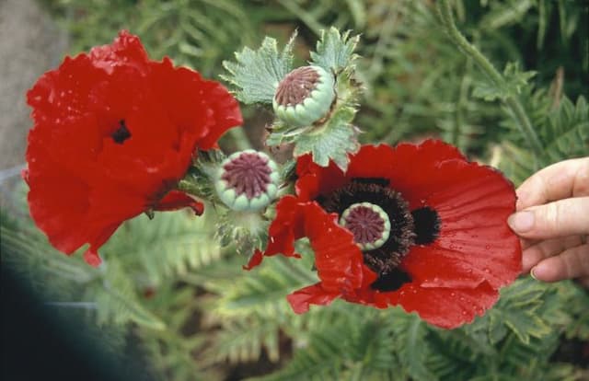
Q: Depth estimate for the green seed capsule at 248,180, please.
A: 541 millimeters.
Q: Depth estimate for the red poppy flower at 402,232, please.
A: 650 millimeters.
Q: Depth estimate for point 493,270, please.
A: 612 millimeters.
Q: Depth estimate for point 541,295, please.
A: 781 millimeters.
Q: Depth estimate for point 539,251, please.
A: 724 millimeters.
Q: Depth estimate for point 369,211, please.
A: 618 millimeters.
